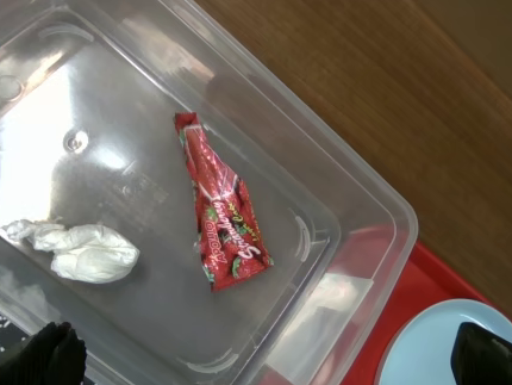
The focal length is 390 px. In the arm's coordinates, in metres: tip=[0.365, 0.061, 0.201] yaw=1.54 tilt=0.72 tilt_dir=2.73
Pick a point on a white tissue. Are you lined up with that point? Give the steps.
White tissue: pixel (94, 253)
Going straight down, the gripper lands at: (179, 304)
Error right in the image ≈ -0.059 m
Error up in the image ≈ 0.034 m
Image right, in the arm's axes = (cos(yaw), sin(yaw)) = (cos(1.54), sin(1.54)) = (0.031, 1.000)
Image up, in the arm's axes = (-sin(yaw), cos(yaw)) = (-1.000, 0.031)
Move = error right × image right + error up × image up = -0.059 × (0.031, 1.000) + 0.034 × (-1.000, 0.031) = (-0.036, -0.058) m
Goal = tip + move = (0.365, 0.061) + (-0.036, -0.058) = (0.329, 0.003) m
Length of the move = √((-0.036)² + (-0.058)²) = 0.068 m
Lined up (within 0.02 m)? 0.068 ≥ 0.02, so no
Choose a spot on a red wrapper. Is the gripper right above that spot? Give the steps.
Red wrapper: pixel (232, 248)
Going straight down, the gripper lands at: (179, 304)
Error right in the image ≈ 0.037 m
Error up in the image ≈ 0.043 m
Image right, in the arm's axes = (cos(yaw), sin(yaw)) = (cos(1.54), sin(1.54)) = (0.031, 1.000)
Image up, in the arm's axes = (-sin(yaw), cos(yaw)) = (-1.000, 0.031)
Move = error right × image right + error up × image up = 0.037 × (0.031, 1.000) + 0.043 × (-1.000, 0.031) = (-0.042, 0.038) m
Goal = tip + move = (0.365, 0.061) + (-0.042, 0.038) = (0.323, 0.099) m
Length of the move = √((-0.042)² + 0.038²) = 0.057 m
Lined up (within 0.02 m)? 0.057 ≥ 0.02, so no
